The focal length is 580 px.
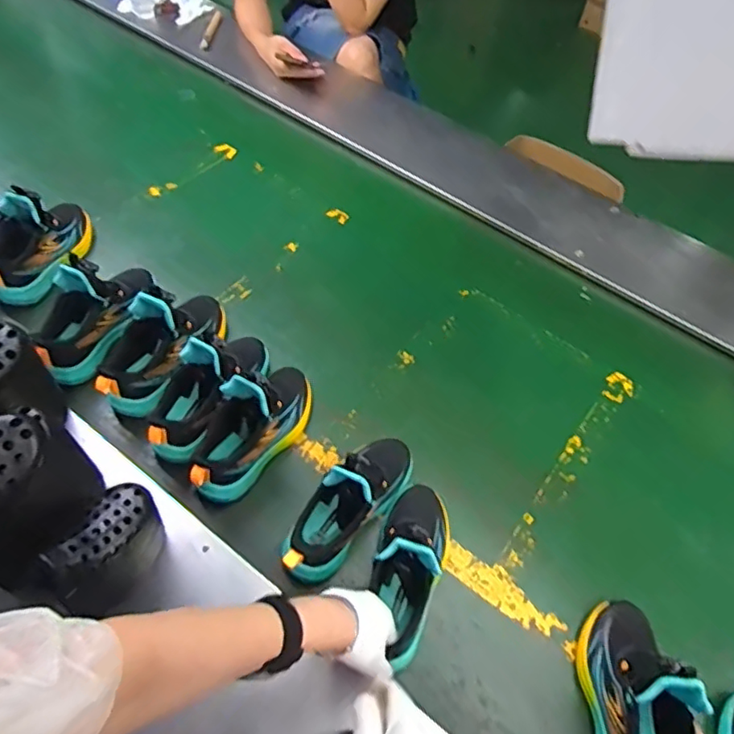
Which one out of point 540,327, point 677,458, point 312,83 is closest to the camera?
point 677,458

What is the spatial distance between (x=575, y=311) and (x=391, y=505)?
1.642ft

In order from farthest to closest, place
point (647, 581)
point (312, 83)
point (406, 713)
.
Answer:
1. point (312, 83)
2. point (647, 581)
3. point (406, 713)

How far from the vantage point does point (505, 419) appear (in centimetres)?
87.9

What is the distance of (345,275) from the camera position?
1022mm

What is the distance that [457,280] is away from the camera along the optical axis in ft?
3.379

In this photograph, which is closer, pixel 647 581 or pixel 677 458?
pixel 647 581

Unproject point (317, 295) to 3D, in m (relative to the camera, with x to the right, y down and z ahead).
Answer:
(-0.085, -0.122, 0.992)

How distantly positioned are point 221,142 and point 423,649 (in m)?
1.037

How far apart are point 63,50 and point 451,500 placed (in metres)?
1.486

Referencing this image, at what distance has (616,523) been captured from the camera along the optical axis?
79.7 centimetres

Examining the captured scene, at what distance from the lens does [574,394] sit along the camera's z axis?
3.009ft

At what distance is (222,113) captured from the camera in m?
1.257

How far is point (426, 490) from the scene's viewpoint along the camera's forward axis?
2.427ft

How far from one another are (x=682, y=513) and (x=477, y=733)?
0.419 metres

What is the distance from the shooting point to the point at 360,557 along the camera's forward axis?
2.494 ft

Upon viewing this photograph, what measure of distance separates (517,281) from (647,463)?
37.7 cm

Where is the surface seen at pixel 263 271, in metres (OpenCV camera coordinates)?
(-0.181, -0.167, 1.016)

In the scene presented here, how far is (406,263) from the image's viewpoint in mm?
1049

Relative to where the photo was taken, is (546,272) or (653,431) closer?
(653,431)

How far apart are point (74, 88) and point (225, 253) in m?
0.764

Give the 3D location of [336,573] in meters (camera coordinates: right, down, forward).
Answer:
(-0.040, 0.265, 0.744)

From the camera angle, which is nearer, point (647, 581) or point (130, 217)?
point (647, 581)
